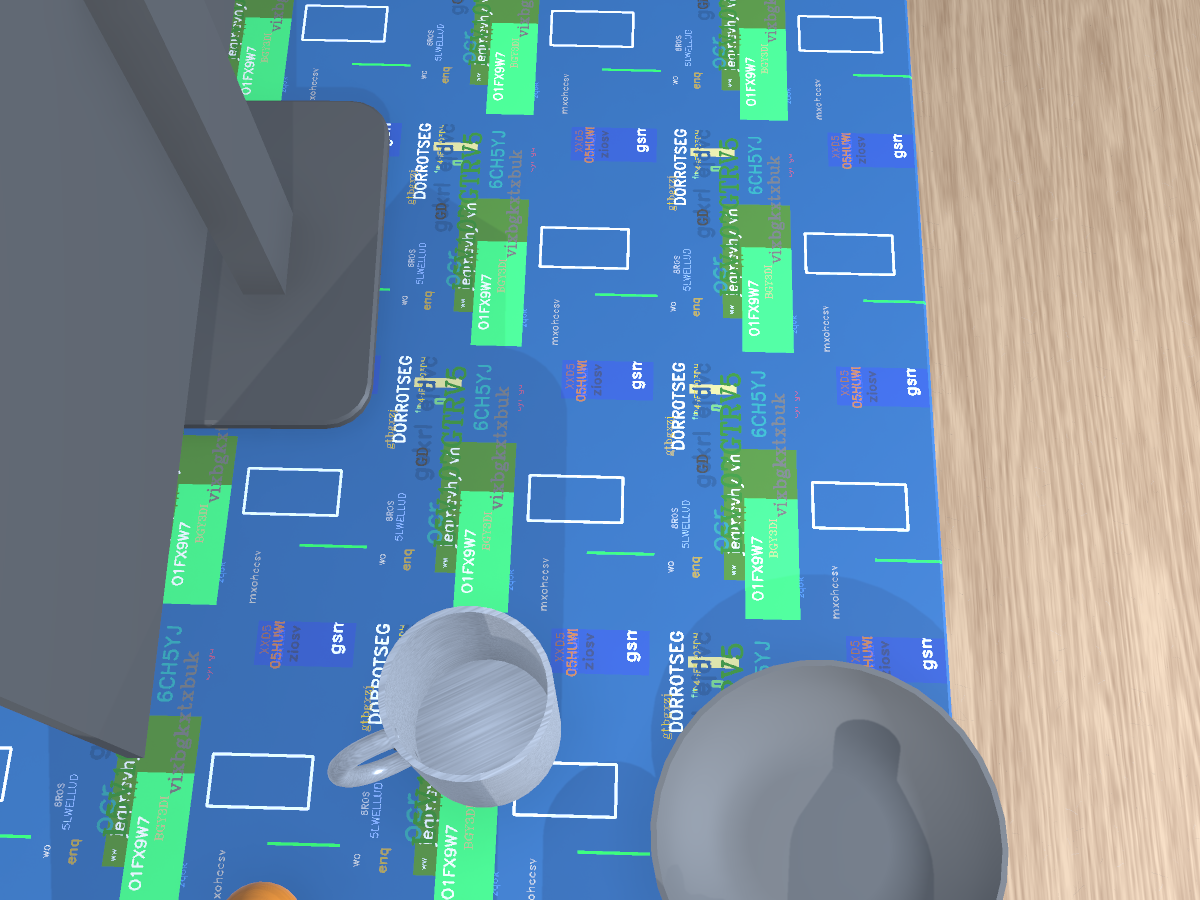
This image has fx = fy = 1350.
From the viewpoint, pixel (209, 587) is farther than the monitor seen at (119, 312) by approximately 14.9 cm.
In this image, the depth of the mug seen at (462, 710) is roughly 72.5 cm.
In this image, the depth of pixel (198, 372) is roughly 78.8 cm.
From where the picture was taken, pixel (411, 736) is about 70.3 cm away.
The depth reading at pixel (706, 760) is 70.3 cm.
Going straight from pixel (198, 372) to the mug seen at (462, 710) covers 25.2 cm.
